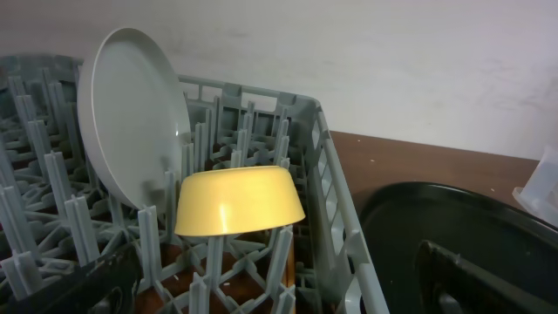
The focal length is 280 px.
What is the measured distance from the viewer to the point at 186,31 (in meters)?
0.534

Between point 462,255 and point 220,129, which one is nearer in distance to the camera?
point 462,255

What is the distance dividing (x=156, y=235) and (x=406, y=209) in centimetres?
34.7

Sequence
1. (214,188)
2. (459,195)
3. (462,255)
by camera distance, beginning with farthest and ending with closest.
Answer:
1. (459,195)
2. (462,255)
3. (214,188)

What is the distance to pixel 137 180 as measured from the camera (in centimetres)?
28.3

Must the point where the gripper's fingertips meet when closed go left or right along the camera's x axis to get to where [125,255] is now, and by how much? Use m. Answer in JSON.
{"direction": "left", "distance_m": 0.047}

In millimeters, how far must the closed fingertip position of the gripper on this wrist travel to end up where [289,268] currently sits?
182

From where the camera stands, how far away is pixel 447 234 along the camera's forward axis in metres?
0.387

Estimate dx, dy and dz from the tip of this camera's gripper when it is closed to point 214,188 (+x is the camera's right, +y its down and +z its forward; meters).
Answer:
(-0.046, -0.011, 0.107)

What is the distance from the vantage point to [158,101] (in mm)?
337

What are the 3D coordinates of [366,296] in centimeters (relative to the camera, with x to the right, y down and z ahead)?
(5.3, 8.4, 17.1)

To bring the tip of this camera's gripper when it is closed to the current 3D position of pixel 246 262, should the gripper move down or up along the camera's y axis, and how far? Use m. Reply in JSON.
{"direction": "down", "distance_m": 0.068}

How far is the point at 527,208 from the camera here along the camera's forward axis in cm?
48.1

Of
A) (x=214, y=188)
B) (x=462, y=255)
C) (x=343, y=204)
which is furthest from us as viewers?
(x=462, y=255)

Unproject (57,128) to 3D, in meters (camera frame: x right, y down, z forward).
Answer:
(-0.327, -0.043, 0.411)

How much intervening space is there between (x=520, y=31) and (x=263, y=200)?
0.651 meters

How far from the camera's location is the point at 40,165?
0.322 meters

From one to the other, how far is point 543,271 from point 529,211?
16.2 centimetres

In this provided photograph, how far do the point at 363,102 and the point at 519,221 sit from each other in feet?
1.116

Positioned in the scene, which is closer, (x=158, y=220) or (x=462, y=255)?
(x=158, y=220)

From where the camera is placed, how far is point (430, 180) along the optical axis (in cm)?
52.0

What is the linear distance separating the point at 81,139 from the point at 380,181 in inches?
18.05

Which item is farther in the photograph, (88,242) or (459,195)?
(459,195)

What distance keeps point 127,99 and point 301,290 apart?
24.6 centimetres

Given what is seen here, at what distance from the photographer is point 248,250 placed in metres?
0.293

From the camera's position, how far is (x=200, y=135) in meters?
0.364

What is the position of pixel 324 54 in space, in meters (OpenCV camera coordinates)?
(0.089, -0.204, 0.561)
